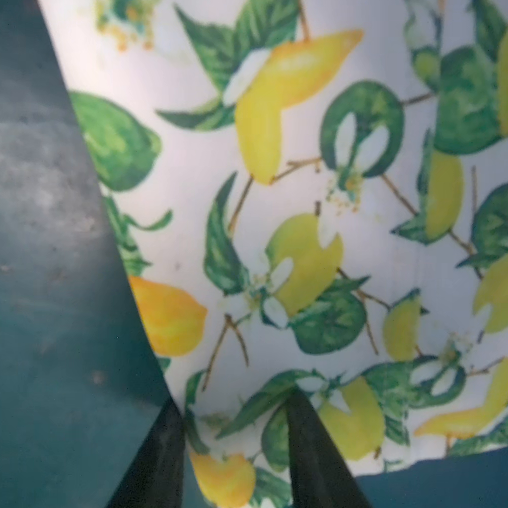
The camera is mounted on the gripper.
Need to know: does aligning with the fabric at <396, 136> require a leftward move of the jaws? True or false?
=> False
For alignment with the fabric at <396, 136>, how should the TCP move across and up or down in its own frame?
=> 3.7 cm right; 7.0 cm up
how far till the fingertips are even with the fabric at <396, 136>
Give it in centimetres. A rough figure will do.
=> About 1 centimetre
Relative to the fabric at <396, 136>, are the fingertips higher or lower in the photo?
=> Lower
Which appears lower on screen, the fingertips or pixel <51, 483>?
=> Pixel <51, 483>
